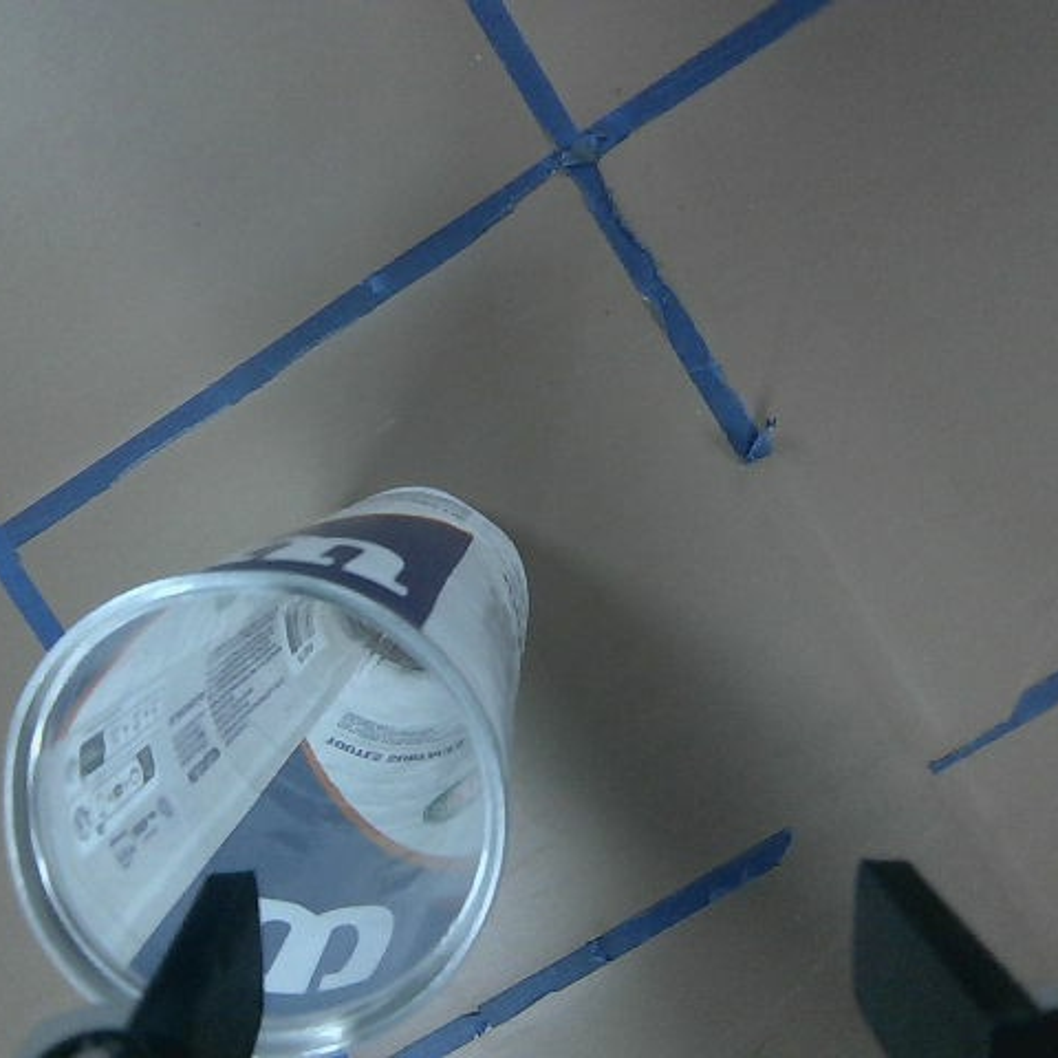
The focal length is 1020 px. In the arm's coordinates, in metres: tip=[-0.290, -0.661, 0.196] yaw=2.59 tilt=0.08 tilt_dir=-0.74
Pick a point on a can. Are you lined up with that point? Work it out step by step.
Can: at (285, 715)
Spot straight below the gripper: (551, 647)
Gap right in the picture ≈ -0.067 m
Gap up in the picture ≈ 0.002 m
Picture right, in the arm's axes = (cos(yaw), sin(yaw)) = (cos(2.59), sin(2.59)) = (-0.852, 0.524)
Picture up, in the arm's axes = (-sin(yaw), cos(yaw)) = (-0.524, -0.852)
Move = gap right × picture right + gap up × picture up = -0.067 × (-0.852, 0.524) + 0.002 × (-0.524, -0.852) = (0.056, -0.037) m
Target = tip + move = (-0.290, -0.661) + (0.056, -0.037) = (-0.234, -0.698) m
Distance to move = √(0.056² + (-0.037)²) = 0.067 m
Lined up (within 0.02 m)? 0.067 ≥ 0.02, so no
